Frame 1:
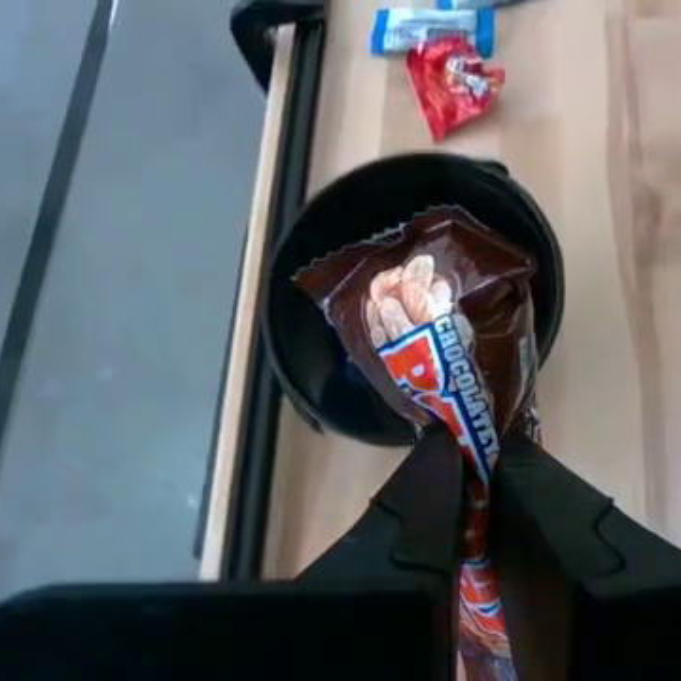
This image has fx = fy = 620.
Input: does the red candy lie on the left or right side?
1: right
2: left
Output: 1
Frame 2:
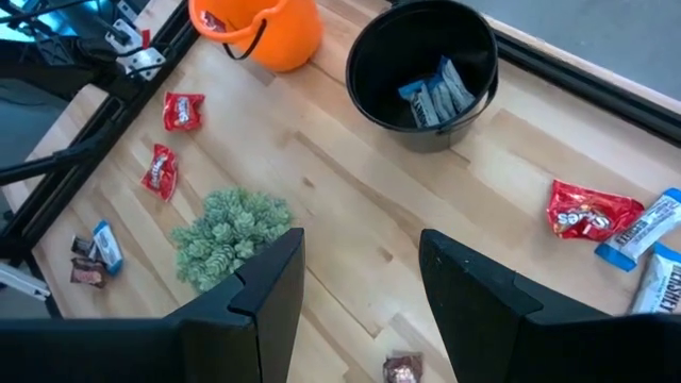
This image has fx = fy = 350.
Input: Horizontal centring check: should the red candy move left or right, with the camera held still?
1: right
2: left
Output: 1
